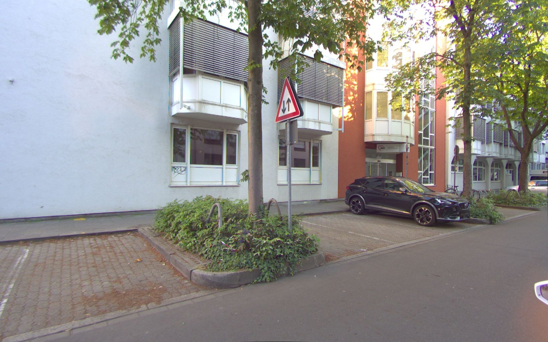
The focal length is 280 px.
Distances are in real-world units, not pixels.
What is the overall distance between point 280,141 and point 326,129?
508cm

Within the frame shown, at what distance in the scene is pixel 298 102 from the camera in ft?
15.9

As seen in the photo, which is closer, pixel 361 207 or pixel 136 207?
pixel 136 207

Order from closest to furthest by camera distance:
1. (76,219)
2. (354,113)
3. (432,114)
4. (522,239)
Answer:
1. (522,239)
2. (76,219)
3. (354,113)
4. (432,114)

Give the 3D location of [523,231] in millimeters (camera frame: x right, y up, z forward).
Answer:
(6969, -1595, 7909)

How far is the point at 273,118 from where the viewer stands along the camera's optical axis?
17.6 feet

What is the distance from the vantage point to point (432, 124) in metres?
22.2

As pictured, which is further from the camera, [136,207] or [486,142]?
[486,142]

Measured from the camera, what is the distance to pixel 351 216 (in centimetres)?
1037

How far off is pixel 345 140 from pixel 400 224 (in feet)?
25.2

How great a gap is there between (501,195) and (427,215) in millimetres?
9964

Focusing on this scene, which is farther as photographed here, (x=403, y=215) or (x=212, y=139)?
(x=212, y=139)

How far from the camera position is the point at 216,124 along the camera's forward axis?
426 inches

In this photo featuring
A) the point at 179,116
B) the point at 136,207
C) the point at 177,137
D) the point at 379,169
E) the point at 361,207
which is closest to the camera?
the point at 136,207

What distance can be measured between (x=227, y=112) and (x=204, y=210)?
482cm

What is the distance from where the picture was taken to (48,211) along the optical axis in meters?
7.81

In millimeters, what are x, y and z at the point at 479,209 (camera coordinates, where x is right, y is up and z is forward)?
(7425, -1259, 10232)

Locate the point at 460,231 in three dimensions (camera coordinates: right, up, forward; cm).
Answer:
(517, -158, 787)

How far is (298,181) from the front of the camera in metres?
13.5

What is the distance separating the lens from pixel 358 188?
440 inches

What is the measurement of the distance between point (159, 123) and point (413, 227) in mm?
8742

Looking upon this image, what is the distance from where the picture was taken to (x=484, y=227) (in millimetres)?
8611

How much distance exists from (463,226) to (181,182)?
31.2 ft
